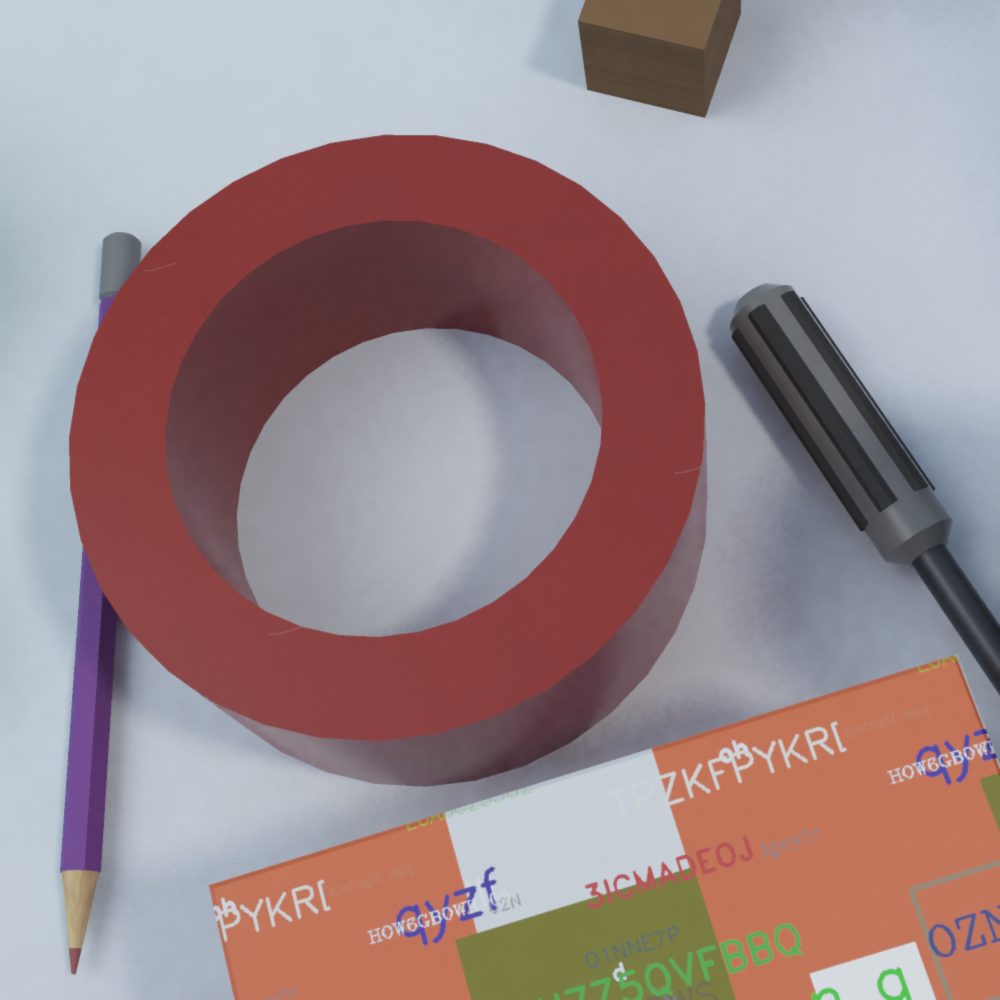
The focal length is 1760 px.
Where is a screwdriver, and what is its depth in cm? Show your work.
Pixel: (860, 455)
Opposite edges: (847, 511), (917, 463)
Size in the image = √((917 - 847)² + (511 - 463)²) = 85 px
Real size ≈ 1.5 cm
Distance = focal length · real size / size in the image = 1760 · 1.5 / 85 = 31.1 cm
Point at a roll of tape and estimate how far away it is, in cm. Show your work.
Pixel: (329, 292)
Opposite edges: (388, 135), (388, 784)
Size in the image = 784 - 135 = 649 px
Real size ≈ 11.8 cm
Distance = focal length · real size / size in the image = 1760 · 11.8 / 649 = 32.0 cm
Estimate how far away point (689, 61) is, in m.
0.347
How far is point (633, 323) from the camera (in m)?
0.301
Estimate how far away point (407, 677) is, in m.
0.287
